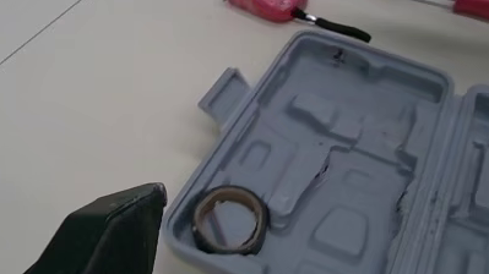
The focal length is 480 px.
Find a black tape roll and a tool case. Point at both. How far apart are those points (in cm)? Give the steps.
Black tape roll: at (229, 193), depth ≈ 26.2 cm
Tool case: at (379, 169), depth ≈ 29.5 cm
Difference in the image plane ≈ 8.8 cm
Depth difference = 29.5 - 26.2 = 3.3 cm
Total distance = √(difference in the image plane² + depth difference²) = √(8.8² + 3.3²) = 9.4 cm
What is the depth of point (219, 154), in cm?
27.7
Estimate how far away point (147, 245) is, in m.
0.088
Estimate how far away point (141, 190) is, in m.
0.090
